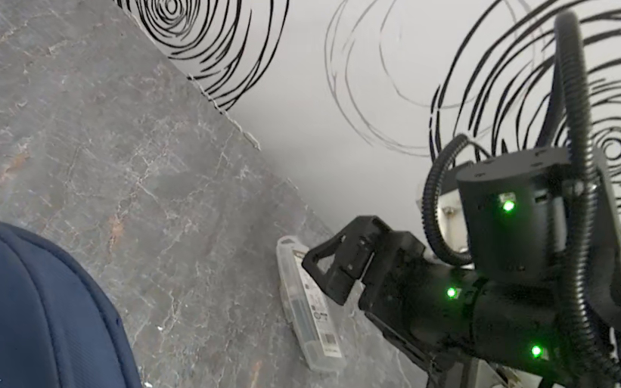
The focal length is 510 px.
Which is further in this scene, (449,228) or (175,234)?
(175,234)

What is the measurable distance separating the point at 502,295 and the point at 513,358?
3.6 centimetres

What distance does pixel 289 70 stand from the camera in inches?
26.10

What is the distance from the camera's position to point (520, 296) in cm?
34.7

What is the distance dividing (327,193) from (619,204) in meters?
0.290

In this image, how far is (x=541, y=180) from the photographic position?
0.314 metres

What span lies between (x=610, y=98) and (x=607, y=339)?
0.335m

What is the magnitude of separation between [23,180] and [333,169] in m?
0.406

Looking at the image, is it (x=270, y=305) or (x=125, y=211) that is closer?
(x=125, y=211)

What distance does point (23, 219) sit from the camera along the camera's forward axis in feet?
1.172

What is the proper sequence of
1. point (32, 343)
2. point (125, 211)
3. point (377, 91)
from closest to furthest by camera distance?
point (32, 343), point (125, 211), point (377, 91)

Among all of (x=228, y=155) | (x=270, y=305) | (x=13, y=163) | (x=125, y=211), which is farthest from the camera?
(x=228, y=155)

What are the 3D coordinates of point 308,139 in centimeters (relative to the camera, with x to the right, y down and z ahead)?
(-0.9, -6.3, 68.7)

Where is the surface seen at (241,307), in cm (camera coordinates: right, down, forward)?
(-6.5, 10.0, 47.2)

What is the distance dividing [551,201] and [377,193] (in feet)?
1.233

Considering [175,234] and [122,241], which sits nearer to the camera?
[122,241]

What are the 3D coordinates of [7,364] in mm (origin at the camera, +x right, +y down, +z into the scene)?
(-102, 54, 149)

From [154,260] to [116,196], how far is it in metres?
0.068

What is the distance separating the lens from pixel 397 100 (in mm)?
641

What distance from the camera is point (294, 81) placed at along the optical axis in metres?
0.666

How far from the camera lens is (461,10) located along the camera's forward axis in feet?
1.945

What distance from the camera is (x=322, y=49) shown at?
64.4 cm

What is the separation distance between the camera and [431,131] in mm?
643
